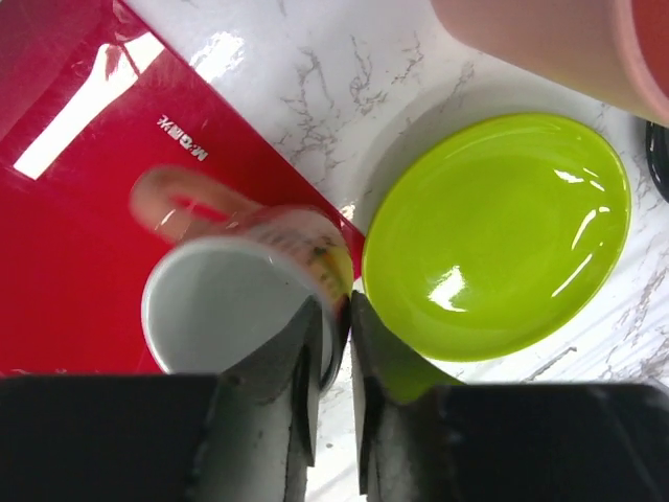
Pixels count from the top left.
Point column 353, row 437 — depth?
303 mm
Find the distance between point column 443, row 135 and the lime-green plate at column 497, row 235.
67 mm
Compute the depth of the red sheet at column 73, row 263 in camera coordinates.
204 mm
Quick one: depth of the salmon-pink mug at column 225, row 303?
169 mm
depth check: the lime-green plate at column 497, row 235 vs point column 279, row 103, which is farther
The lime-green plate at column 497, row 235
